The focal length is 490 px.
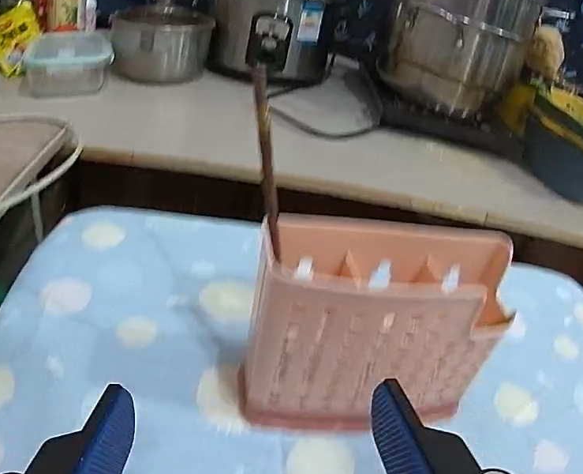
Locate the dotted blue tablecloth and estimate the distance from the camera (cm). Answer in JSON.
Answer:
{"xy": [107, 350], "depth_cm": 37.0}

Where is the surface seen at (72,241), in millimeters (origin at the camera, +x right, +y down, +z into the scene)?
(-231, 3, 476)

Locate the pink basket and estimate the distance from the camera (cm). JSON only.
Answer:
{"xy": [368, 334], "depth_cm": 29.2}

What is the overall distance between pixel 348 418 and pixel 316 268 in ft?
0.38

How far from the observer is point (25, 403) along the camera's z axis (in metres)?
0.31

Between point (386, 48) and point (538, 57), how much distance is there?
32.8cm

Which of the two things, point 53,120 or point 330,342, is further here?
point 53,120

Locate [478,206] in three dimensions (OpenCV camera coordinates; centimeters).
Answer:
(26.0, -4.4, 64.0)

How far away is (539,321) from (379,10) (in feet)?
2.70

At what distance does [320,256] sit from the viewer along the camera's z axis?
0.33 meters

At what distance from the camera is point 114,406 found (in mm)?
100

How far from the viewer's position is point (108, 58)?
0.69 metres

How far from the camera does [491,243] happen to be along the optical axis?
34.3 centimetres

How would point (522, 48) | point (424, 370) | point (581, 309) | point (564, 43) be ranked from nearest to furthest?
point (424, 370), point (581, 309), point (522, 48), point (564, 43)

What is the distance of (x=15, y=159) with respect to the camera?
1.525 feet

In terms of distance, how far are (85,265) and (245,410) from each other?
222mm

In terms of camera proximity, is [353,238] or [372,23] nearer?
[353,238]

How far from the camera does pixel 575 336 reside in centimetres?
49.6

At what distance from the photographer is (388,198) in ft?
2.02
